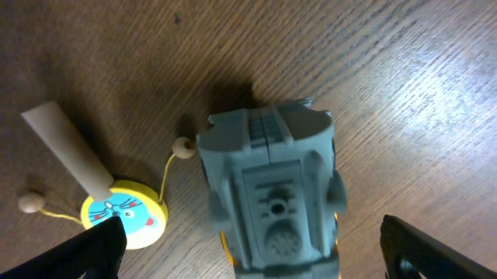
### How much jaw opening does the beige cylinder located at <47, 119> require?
1.5 cm

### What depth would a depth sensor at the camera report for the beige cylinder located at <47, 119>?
12.2 cm

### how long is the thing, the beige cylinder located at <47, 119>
5.7 cm

